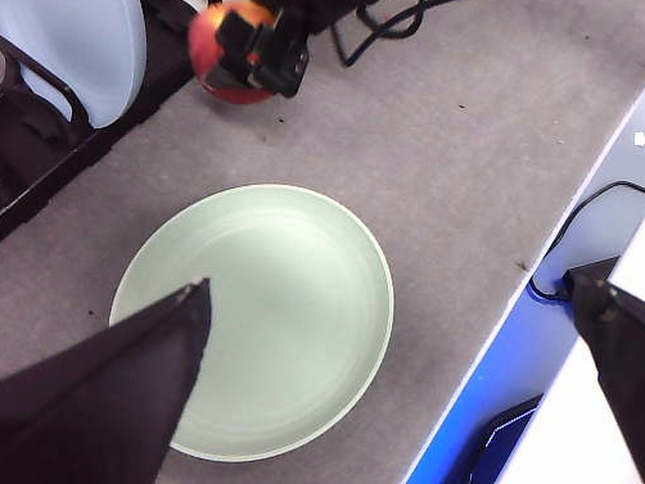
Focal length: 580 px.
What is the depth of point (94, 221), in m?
0.488
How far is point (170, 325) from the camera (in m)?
0.107
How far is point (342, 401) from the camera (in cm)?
39.8
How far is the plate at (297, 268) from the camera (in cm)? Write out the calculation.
Physical size ≈ 19.9 cm
Edge pixels: (202, 200), (320, 434)
Size in pixels = √((320 − 202)² + (434 − 200)²) = 262 px
Distance = focal length × physical size / size in pixels = 580 × 19.9 / 262 = 44.1 cm
